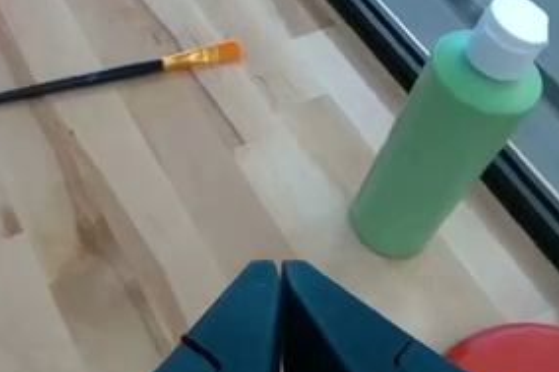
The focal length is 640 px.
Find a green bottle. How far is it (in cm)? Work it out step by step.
Position in the image: (477, 87)
Endpoints: (407, 101), (497, 150)
Apparent span = √((497 − 407)² + (150 − 101)²) = 102 px
Physical span ≈ 4.5 cm
Distance = focal length × physical span ÷ apparent span = 640 × 4.5 ÷ 102 = 28.2 cm
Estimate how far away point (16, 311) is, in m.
0.331
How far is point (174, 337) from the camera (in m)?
0.334
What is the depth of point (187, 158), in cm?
39.7
